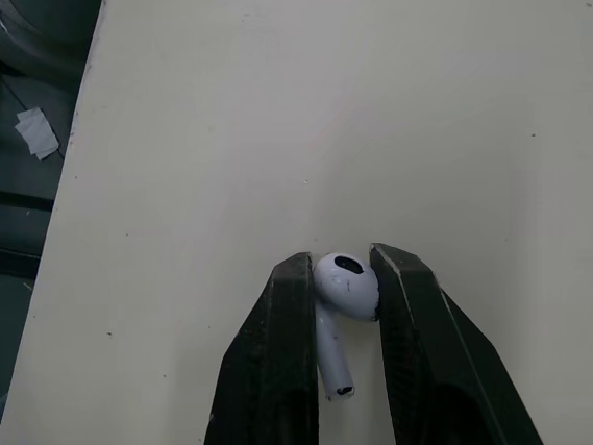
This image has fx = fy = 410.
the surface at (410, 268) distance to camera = 8.0 cm
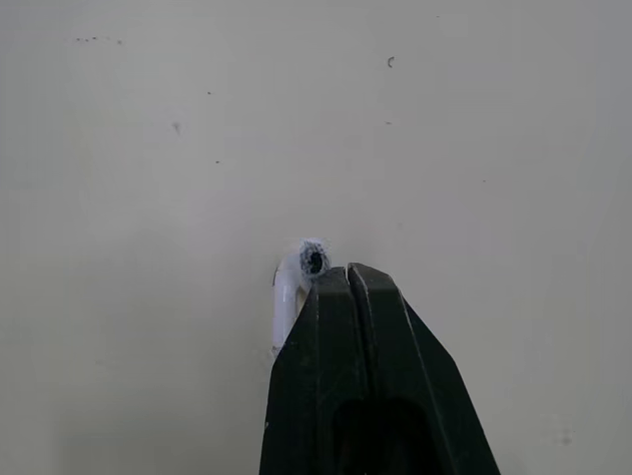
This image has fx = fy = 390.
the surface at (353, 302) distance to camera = 7.4 cm
